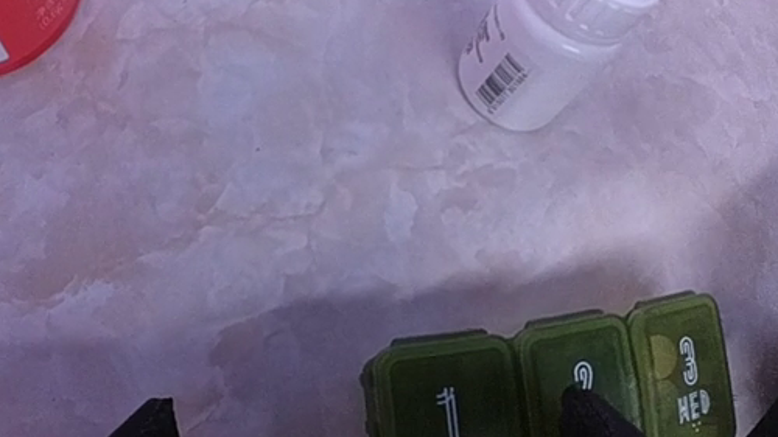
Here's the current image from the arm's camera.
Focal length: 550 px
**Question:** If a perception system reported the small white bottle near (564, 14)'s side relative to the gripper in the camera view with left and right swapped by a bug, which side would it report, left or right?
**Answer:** Left

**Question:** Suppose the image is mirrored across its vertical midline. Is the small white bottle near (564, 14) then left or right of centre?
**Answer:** Left

